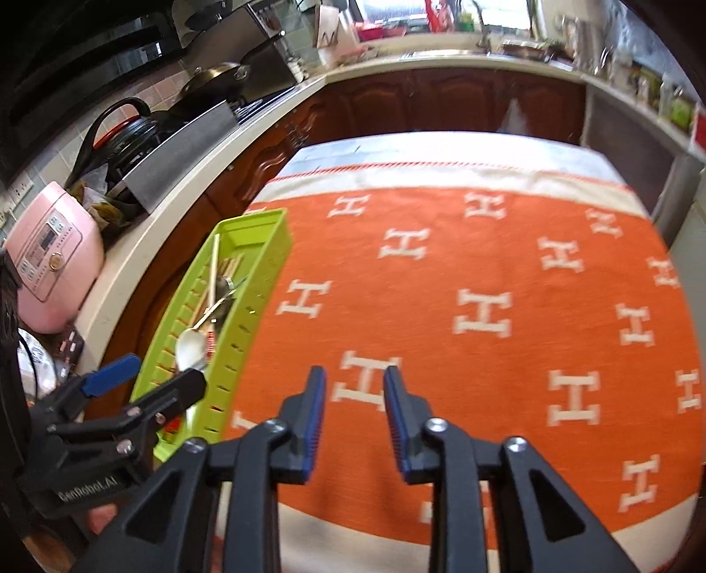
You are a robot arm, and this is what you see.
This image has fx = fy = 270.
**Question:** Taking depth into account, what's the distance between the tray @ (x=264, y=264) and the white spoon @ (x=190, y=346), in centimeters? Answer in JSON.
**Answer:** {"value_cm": 12}

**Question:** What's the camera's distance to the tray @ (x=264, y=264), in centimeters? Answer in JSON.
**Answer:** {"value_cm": 27}

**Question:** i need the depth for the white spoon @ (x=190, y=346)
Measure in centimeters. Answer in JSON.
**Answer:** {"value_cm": 26}

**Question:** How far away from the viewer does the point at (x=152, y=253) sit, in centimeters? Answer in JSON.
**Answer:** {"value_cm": 33}

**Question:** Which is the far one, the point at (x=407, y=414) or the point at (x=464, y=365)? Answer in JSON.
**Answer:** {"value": "point at (x=464, y=365)"}

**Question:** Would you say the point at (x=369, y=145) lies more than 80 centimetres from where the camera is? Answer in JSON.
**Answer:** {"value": false}

